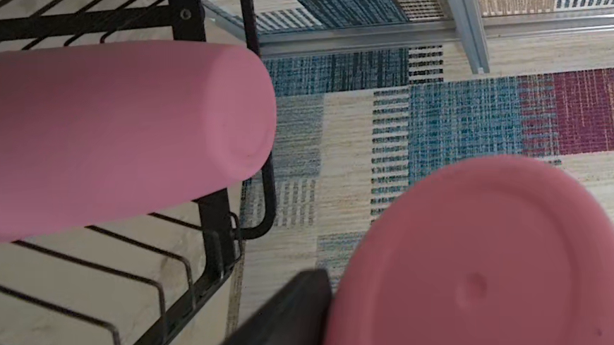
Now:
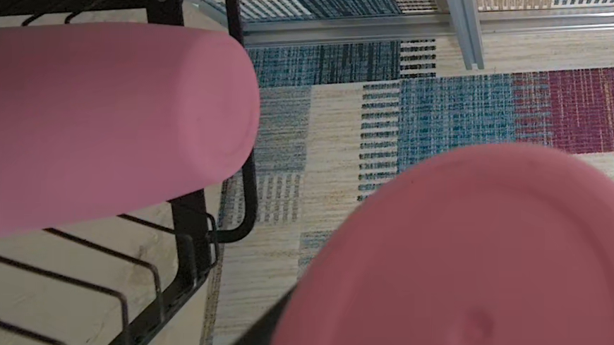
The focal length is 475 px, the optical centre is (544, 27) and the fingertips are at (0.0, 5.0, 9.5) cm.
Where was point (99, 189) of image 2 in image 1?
[138, 189]
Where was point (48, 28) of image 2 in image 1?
[86, 48]
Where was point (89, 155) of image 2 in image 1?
[130, 158]
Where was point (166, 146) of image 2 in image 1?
[194, 150]
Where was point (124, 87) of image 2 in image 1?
[157, 99]
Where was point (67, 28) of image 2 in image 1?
[103, 47]
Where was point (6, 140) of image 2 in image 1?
[59, 146]
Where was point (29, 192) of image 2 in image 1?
[82, 190]
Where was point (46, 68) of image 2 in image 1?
[87, 83]
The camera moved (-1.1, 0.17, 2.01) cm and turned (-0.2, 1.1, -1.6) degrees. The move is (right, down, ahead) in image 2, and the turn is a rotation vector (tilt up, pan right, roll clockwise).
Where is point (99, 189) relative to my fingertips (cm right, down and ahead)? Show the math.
In image 1: (138, 189)
Lens distortion: small
With the camera's turn undone = (138, 189) rotated by (0.2, -1.1, 1.6) degrees = (118, 178)
Parallax in x = 118 − 99 = 19 px
Pixels from centre = 118 − 544 = -426 px
Depth = (focal length × move right − pixels from centre × move ahead) / parallax = (475 × (-1.1) − (-426) × 2.01) / 19 = (-522.5 − (-856.26)) / 19 = 333.76 / 19 = 17.6 cm
Right of the camera ≈ -16.5 cm
Down from the camera ≈ 5.7 cm
Offset = (right, down, depth) − fingertips = (-16.5, 5.7, 17.6) − (0.0, 5.0, 9.5) = (-16.5, 0.7, 8.1) cm
Between the fingers? no
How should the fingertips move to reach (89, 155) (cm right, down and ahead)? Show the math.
In image 1: (130, 158)
Lens distortion: small
With the camera's turn undone = (130, 158) rotated by (0.2, -1.1, 1.6) degrees = (111, 147)
Parallax in x = 111 − 89 = 22 px
Pixels from centre = 111 − 544 = -433 px
Depth = (focal length × move right − pixels from centre × move ahead) / parallax = (475 × (-1.1) − (-433) × 2.01) / 22 = (-522.5 − (-870.33)) / 22 = 347.83 / 22 = 15.8 cm
Right of the camera ≈ -15.2 cm
Down from the camera ≈ 4.0 cm
Offset = (right, down, depth) − fingertips = (-15.2, 4.0, 15.8) − (0.0, 5.0, 9.5) = (-15.2, -1.0, 6.3) cm
Between the fingers? no
